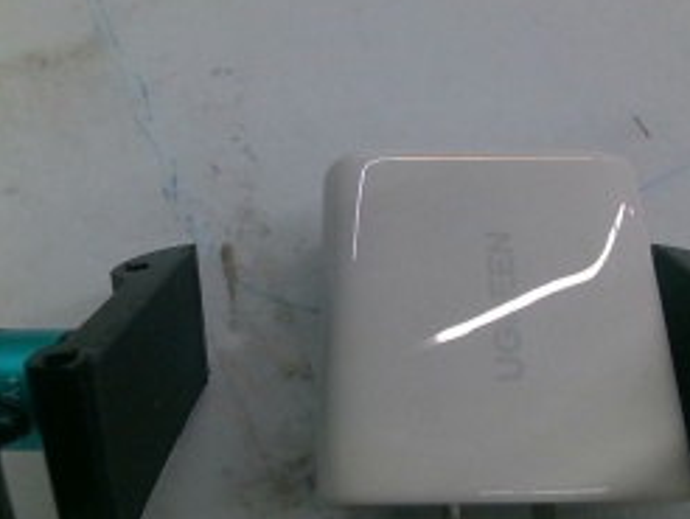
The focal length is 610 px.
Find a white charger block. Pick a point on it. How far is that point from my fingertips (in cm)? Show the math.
Where the fingertips would meet: at (419, 318), depth ~ 11.4 cm
White charger block: at (500, 396), depth ~ 7.5 cm
Forward = object depth - fingertip depth = 7.5 - 11.4 = -3.9 cm
Right of the fingertips ~ 0.7 cm
Down from the fingertips ~ 0.7 cm
Total distance = sqrt(forward**2 + right**2 + down**2) = sqrt((-3.9)**2 + 0.7**2 + 0.7**2) = 4.0 cm
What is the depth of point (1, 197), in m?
0.115
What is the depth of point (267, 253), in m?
0.112
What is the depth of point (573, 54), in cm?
13.1
